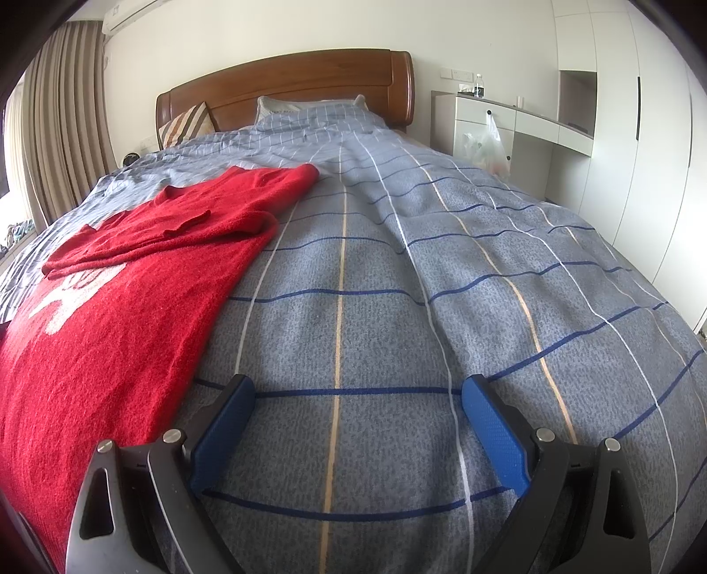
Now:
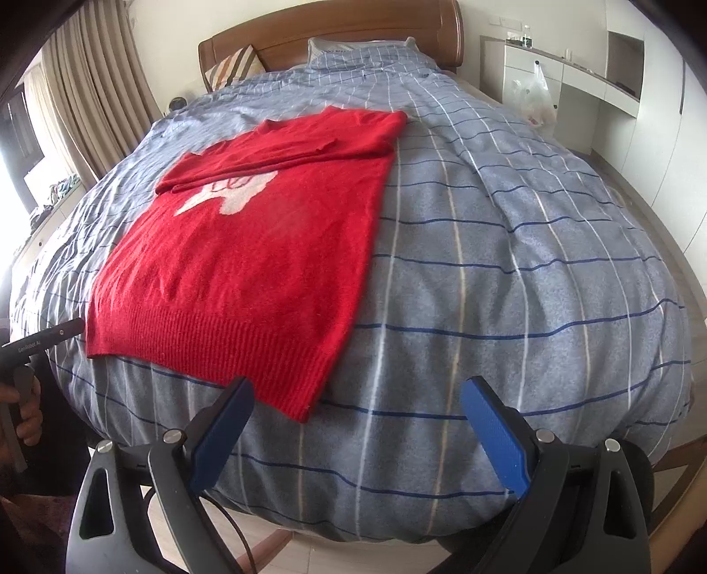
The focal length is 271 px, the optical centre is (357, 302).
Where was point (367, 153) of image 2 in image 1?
[229, 234]
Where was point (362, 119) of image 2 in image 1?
[259, 180]
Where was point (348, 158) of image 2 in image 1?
[202, 243]
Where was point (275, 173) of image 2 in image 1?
[122, 267]
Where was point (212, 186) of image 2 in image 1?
[71, 279]
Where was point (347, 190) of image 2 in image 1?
[162, 308]
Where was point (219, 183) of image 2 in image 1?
[76, 276]
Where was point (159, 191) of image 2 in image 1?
[45, 273]
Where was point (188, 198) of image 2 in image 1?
[47, 294]
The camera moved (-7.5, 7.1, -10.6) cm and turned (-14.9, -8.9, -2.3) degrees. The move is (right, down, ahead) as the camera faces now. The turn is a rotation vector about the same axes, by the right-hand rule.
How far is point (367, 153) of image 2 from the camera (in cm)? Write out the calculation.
In image 1: (229, 234)
Lens distortion: too large to triangulate
Depth: about 27.9 cm
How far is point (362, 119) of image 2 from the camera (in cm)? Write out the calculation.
In image 1: (259, 180)
Lens distortion: too large to triangulate
Depth: about 35.6 cm
